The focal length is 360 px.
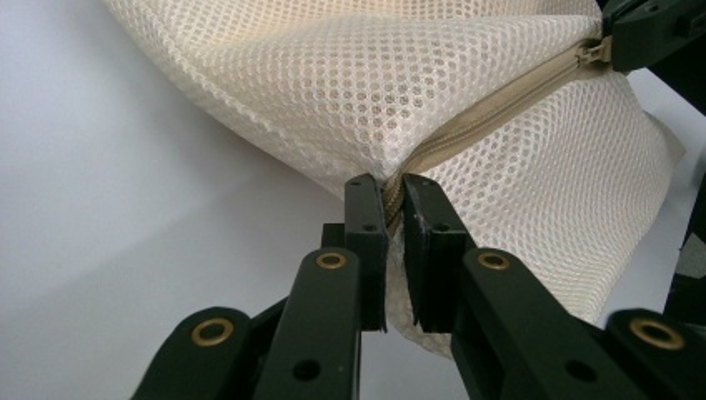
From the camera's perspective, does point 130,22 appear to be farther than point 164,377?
Yes

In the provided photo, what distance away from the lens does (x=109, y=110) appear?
16.9cm

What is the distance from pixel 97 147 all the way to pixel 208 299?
0.281ft

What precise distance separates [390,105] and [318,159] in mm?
32

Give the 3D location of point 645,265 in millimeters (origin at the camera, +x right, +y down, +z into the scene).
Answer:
(194, 43, 238)

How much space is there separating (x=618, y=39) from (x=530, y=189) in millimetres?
81

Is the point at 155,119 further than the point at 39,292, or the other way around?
the point at 155,119

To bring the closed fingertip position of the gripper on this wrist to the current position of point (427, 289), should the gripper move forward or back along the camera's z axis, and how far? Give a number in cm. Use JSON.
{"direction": "back", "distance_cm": 3.2}

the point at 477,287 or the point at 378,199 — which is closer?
the point at 477,287

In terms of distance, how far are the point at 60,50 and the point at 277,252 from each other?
145 millimetres

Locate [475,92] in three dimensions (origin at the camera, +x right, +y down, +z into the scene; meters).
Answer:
(0.042, -0.037, 0.124)

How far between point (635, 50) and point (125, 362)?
0.811 feet

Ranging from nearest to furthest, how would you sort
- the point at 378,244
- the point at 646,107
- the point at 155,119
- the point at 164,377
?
the point at 164,377
the point at 378,244
the point at 155,119
the point at 646,107

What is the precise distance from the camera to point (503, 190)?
0.455 ft

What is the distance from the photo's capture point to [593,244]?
0.171m

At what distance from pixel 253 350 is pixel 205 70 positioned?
0.389ft

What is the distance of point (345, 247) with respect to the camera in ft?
0.256

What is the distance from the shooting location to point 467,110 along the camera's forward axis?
5.02 inches

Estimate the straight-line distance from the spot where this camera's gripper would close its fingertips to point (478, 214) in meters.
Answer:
0.041

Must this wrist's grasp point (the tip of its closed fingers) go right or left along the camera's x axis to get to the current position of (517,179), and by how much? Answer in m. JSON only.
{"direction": "right", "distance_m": 0.056}

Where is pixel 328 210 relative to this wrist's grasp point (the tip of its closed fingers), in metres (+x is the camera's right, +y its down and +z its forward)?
(-0.022, 0.003, 0.070)

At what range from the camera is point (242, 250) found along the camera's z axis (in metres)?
0.161

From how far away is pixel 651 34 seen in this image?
15.5cm

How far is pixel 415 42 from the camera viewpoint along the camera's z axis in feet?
0.428

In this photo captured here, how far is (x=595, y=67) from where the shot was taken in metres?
0.173

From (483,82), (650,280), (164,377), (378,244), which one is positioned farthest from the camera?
(650,280)

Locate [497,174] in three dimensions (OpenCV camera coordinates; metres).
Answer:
(0.055, -0.010, 0.137)
